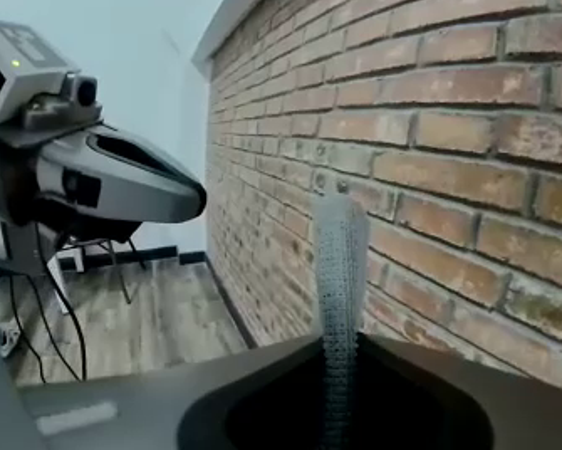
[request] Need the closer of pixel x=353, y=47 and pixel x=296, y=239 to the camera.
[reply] pixel x=353, y=47
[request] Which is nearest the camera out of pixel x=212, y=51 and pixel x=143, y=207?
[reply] pixel x=143, y=207
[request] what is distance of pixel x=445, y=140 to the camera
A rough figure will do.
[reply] ~0.26 m
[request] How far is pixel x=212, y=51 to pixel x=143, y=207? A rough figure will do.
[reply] ~1.60 m
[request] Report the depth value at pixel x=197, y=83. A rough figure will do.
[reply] ~1.63 m
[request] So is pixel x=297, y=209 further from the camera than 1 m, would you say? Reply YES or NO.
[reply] NO
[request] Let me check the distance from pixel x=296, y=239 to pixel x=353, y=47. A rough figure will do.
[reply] ~0.46 m
